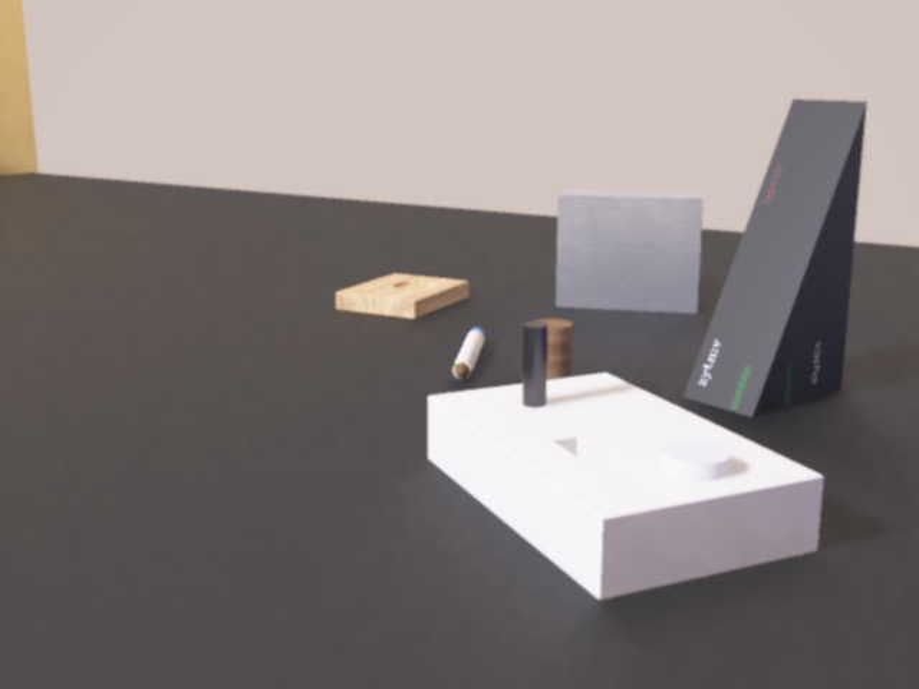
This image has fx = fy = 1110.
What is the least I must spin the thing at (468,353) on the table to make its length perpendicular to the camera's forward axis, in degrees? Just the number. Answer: 83
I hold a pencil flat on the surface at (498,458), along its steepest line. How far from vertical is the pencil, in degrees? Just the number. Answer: 0
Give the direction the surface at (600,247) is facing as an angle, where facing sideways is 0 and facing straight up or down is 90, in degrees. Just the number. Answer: 0
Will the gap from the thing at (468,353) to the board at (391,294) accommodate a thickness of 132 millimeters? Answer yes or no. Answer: no
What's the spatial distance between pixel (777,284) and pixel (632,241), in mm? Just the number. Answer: 206
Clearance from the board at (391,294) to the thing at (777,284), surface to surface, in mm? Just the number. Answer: 224
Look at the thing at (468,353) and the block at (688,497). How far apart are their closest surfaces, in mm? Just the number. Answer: 91
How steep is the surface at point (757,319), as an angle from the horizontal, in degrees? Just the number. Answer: 63
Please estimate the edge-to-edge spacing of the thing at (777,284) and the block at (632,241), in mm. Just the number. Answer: 142
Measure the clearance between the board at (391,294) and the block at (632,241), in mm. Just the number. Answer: 65
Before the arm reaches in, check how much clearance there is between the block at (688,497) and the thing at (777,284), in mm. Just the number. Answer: 69
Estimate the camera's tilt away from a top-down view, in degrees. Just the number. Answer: 75
